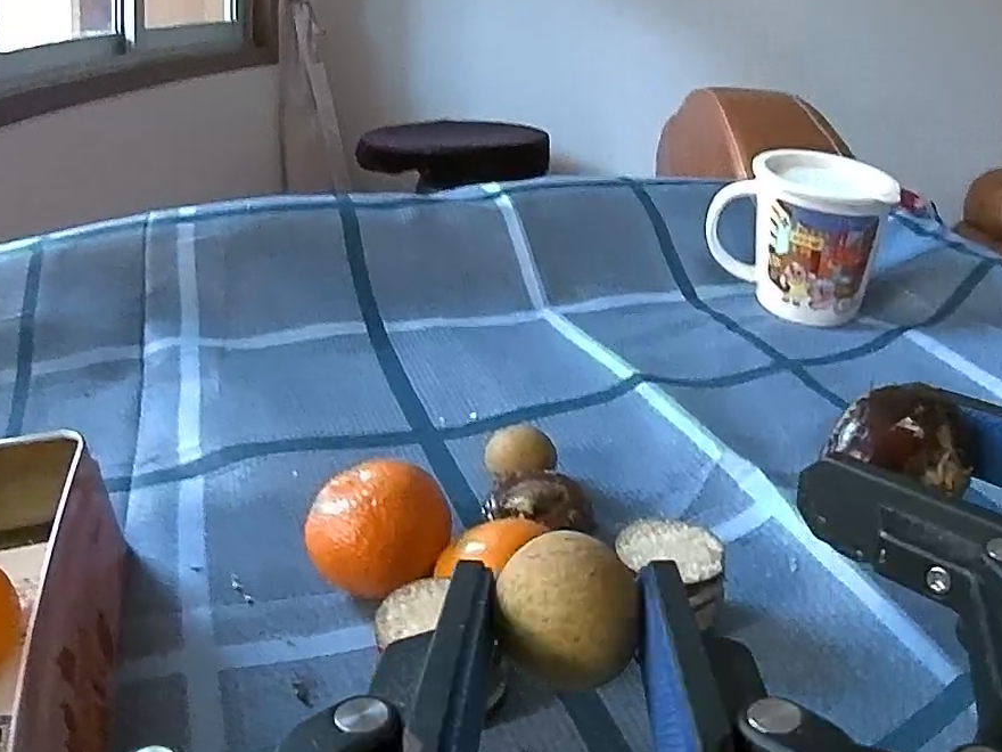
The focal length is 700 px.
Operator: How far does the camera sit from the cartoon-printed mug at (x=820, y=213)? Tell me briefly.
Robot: 15.1 inches or so.
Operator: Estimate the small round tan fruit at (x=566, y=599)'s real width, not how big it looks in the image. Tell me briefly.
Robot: 0.9 inches, roughly.
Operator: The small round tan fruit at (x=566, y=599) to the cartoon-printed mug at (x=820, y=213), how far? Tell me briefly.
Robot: Close to 13.8 inches.
